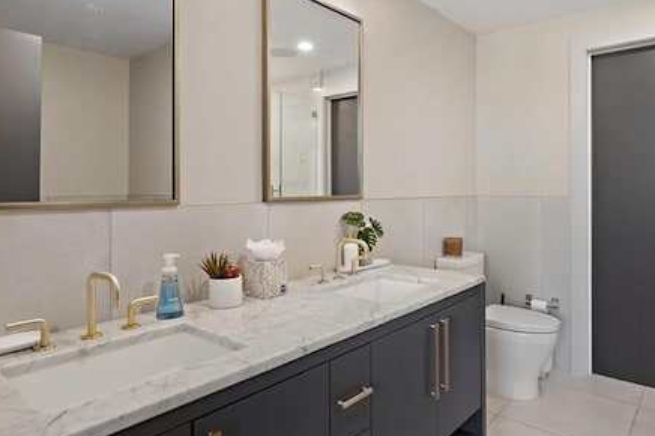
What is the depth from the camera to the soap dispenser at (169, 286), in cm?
135.9
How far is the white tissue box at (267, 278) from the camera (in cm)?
158.6
